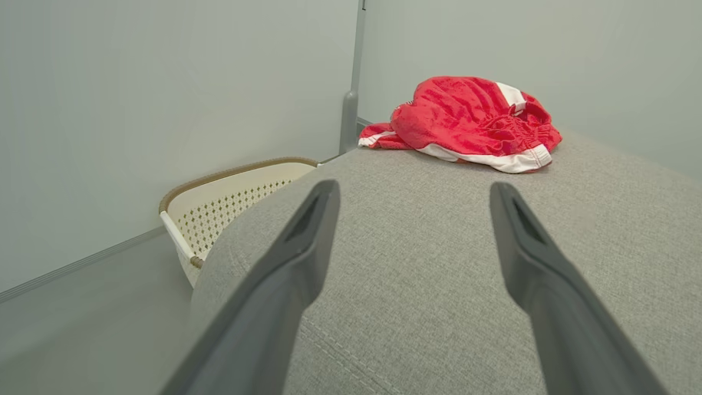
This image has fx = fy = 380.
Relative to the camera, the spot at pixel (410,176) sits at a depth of 0.370 m.
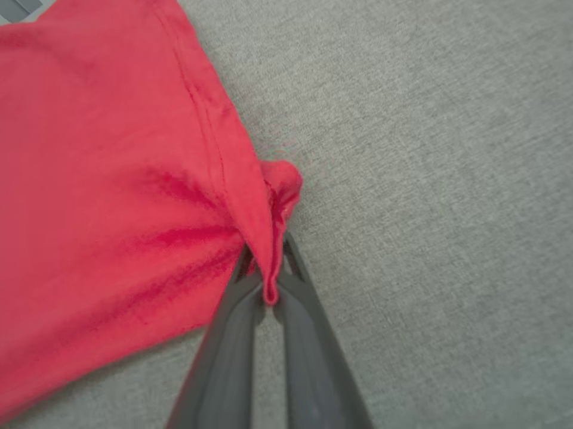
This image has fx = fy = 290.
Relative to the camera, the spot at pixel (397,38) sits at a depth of 0.142 m.
